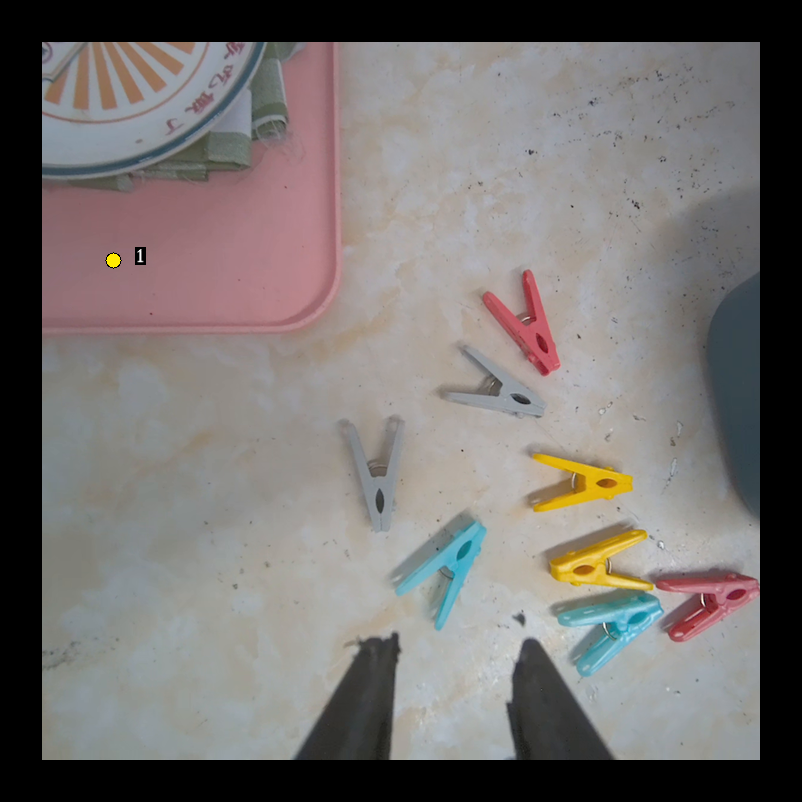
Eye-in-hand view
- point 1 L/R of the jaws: left
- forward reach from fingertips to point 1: 16.7 cm
